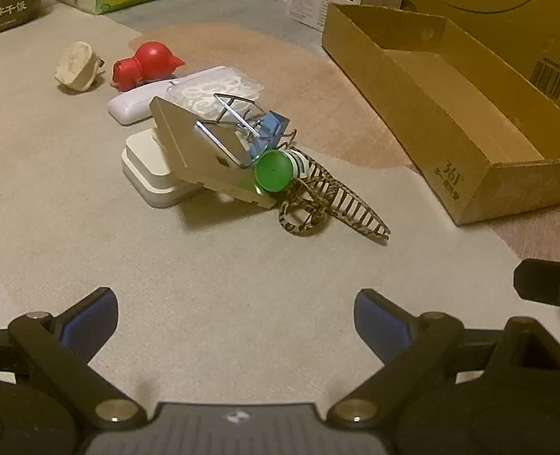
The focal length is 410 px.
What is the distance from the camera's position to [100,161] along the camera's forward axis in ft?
1.002

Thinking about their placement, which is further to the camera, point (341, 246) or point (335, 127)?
point (335, 127)

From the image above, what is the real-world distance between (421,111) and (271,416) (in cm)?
32.9

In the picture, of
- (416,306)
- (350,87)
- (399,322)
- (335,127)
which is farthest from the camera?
(350,87)

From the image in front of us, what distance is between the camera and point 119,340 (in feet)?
0.701

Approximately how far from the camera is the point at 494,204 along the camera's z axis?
310 millimetres

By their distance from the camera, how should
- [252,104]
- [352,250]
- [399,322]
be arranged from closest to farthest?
[399,322] < [352,250] < [252,104]

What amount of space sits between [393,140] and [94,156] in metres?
0.277

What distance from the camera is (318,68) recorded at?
0.467 m

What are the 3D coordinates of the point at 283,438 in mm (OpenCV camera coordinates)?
(1, 33, 57)

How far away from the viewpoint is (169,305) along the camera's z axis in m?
0.234

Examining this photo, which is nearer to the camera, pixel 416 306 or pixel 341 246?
pixel 416 306

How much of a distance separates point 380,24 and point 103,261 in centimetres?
47.6

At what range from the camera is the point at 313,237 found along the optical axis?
0.288m

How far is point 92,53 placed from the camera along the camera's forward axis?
1.144 ft

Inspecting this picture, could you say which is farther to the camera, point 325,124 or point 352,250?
point 325,124

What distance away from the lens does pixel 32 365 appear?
0.070m

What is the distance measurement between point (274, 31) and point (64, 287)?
45.3cm

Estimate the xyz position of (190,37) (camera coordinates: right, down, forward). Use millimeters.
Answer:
(-113, -246, 480)

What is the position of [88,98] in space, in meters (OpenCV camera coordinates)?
(-0.190, -0.128, 0.361)

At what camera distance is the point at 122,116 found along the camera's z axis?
1.100ft

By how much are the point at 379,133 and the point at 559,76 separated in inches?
13.85

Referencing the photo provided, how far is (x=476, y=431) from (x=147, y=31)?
0.556 metres
